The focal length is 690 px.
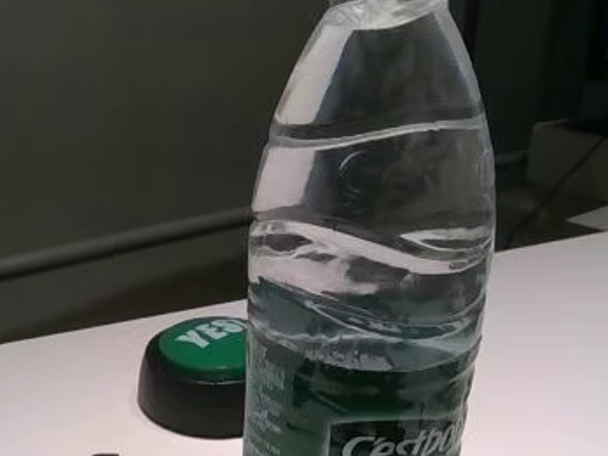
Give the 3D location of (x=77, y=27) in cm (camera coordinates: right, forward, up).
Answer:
(-28.4, 85.3, 25.2)

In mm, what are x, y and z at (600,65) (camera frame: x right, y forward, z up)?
(393, 991, 215)

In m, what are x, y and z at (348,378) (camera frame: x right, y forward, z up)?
(0.011, 0.176, -0.039)

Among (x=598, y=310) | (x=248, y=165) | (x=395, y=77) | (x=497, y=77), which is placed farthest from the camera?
(x=497, y=77)

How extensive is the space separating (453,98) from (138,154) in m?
0.830

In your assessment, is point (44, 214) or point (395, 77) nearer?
point (395, 77)

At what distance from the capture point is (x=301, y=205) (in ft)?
0.573

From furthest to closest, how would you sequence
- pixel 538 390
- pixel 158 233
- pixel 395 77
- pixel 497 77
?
1. pixel 497 77
2. pixel 158 233
3. pixel 538 390
4. pixel 395 77

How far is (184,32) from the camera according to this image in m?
0.956

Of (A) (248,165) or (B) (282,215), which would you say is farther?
(A) (248,165)

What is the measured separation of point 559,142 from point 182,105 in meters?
0.649

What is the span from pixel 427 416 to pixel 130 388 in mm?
237

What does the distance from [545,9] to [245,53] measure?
2.186 feet

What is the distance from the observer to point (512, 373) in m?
0.420

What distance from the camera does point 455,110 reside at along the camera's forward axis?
0.173 meters

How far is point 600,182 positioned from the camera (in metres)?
1.164

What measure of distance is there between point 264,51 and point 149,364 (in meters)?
0.779

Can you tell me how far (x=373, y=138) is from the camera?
16.9cm

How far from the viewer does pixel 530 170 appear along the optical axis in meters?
1.292

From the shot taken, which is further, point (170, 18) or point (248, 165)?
point (248, 165)

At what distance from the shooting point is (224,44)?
3.292 feet

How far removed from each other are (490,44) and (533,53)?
142mm

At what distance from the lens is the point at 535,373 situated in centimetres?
42.2
